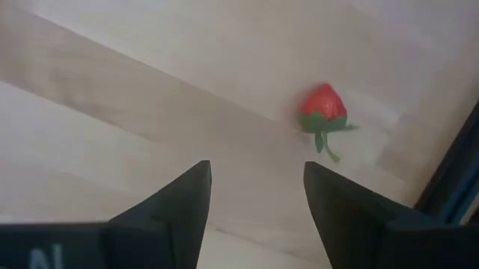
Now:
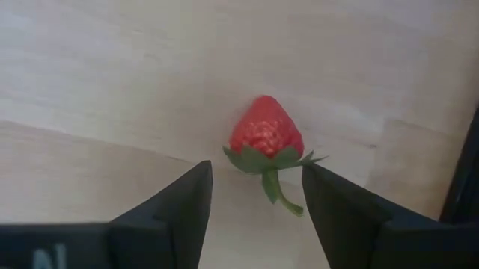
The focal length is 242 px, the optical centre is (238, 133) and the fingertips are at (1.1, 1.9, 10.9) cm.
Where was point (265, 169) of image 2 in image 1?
[319, 129]
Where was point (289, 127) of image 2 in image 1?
[340, 104]
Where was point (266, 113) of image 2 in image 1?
[327, 94]
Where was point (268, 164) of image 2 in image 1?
[324, 125]
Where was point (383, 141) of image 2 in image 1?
[396, 128]
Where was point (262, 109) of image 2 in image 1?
[325, 91]
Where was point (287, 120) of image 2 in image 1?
[339, 100]
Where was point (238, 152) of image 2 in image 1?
[309, 114]
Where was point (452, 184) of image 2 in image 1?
[439, 167]
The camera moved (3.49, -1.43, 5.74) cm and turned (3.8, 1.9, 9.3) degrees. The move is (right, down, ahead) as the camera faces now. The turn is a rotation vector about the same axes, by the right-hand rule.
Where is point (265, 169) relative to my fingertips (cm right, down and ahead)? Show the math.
Same point in image 1: (319, 129)
Lens distortion: small
With the camera's turn undone = (319, 129) rotated by (-3.8, -1.9, -9.3) degrees = (310, 133)
Parallax in x = 310 - 265 = 45 px
Pixels from centre = 310 - 238 = 72 px
Depth = (focal length * move right - pixels from centre * move ahead) / parallax = (242 * 3.49 - 72 * 5.74) / 45 = (844.58 - 413.28) / 45 = 431.3 / 45 = 9.6 cm
Right of the camera = (x - centre x) * depth / focal length = (265 - 238) * 9.6 / 242 = 1.1 cm
Down from the camera = (y - centre y) * depth / focal length = (169 - 133) * 9.6 / 242 = 1.4 cm
Offset = (right, down, depth) - fingertips = (1.1, 1.4, 9.6) - (1.1, 1.9, 10.9) = (0.0, -0.5, -1.3) cm
If I closed now, would that point be between the fingertips? yes
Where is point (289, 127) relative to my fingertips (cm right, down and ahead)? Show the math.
Same point in image 1: (340, 104)
Lens distortion: small
With the camera's turn undone = (340, 104) rotated by (-3.8, -1.9, -9.3) degrees = (325, 105)
Parallax in x = 325 - 289 = 36 px
Pixels from centre = 325 - 238 = 87 px
Depth = (focal length * move right - pixels from centre * move ahead) / parallax = (242 * 3.49 - 87 * 5.74) / 36 = (844.58 - 499.38) / 36 = 345.2 / 36 = 9.6 cm
Right of the camera = (x - centre x) * depth / focal length = (289 - 238) * 9.6 / 242 = 2.0 cm
Down from the camera = (y - centre y) * depth / focal length = (127 - 133) * 9.6 / 242 = -0.2 cm
Offset = (right, down, depth) - fingertips = (2.0, -0.2, 9.6) - (1.1, 1.9, 10.9) = (0.9, -2.1, -1.3) cm
If I closed now, would that point be between the fingertips? no
